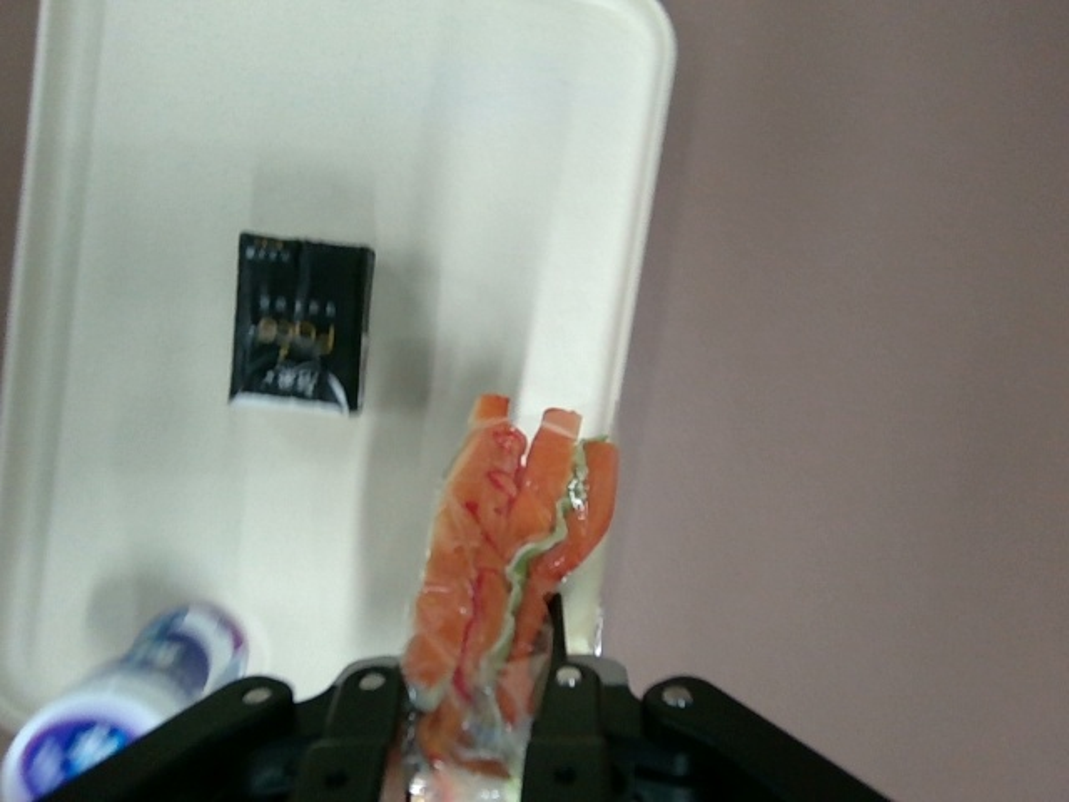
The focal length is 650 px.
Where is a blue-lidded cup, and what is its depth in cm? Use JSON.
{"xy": [117, 727], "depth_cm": 22.1}
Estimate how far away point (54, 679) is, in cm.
29.2
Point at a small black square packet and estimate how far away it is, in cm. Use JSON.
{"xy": [301, 341], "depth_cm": 27.0}
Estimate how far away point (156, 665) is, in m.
0.248
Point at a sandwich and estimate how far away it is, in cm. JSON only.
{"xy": [510, 568], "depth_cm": 13.9}
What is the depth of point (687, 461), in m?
0.328
